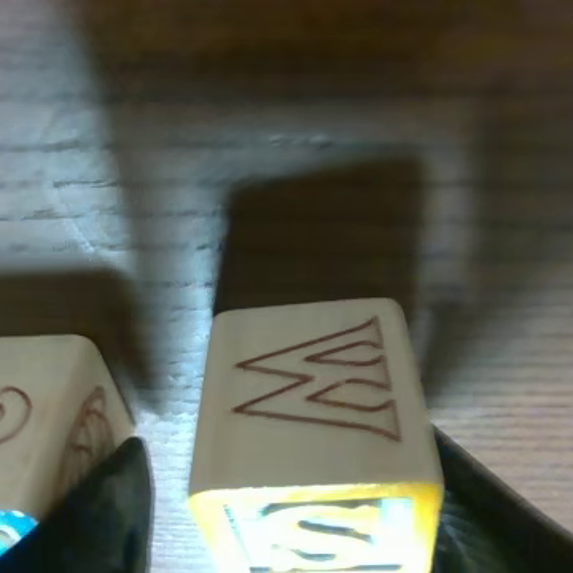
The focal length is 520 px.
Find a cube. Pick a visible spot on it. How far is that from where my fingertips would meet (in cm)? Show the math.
Where the fingertips would meet: pixel (262, 473), depth: about 9.5 cm
Cube: pixel (317, 475), depth: about 6.1 cm
Forward = object depth - fingertip depth = 6.1 - 9.5 = -3.4 cm
Right of the fingertips: about 0.7 cm
Down from the fingertips: about -1.2 cm
Straight-line distance = sqrt(forward^2 + right^2 + down^2) = sqrt((-3.4)^2 + 0.7^2 + (-1.2)^2) = 3.7 cm
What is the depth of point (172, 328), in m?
0.086
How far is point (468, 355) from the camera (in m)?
0.089
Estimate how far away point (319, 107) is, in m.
0.061
